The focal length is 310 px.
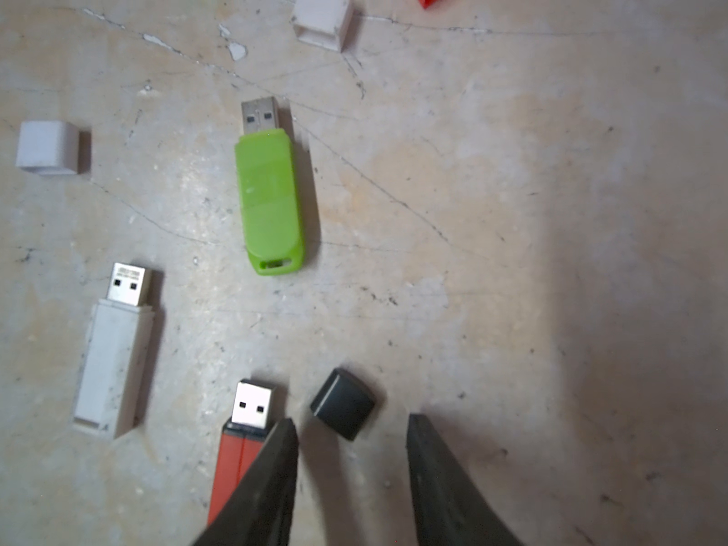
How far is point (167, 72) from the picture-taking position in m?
0.11

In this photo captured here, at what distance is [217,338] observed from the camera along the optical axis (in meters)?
0.11

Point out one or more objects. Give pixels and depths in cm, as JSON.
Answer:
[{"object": "white drive", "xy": [114, 363], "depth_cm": 9.8}, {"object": "green drive", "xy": [270, 199], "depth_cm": 9.8}, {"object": "usb drive", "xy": [237, 454], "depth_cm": 9.6}, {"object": "black cover", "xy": [343, 410], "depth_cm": 9.9}, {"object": "white cover", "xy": [48, 147], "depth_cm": 10.1}, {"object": "table", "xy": [571, 236], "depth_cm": 10.5}]

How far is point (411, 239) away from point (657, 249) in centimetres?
8.0

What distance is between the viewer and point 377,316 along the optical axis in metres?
0.10

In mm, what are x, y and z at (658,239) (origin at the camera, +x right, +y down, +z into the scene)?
(96, -10, 105)

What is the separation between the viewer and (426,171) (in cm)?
10.7

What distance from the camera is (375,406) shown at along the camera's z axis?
10.4 cm

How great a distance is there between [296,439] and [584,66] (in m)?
0.15

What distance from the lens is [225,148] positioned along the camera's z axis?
4.25 inches

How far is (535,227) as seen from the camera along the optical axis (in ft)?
0.35

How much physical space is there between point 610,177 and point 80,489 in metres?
0.21

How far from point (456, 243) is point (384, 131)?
0.04m

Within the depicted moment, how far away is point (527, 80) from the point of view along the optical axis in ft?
0.35

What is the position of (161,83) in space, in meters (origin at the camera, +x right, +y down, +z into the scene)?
(-0.076, -0.066, 0.109)
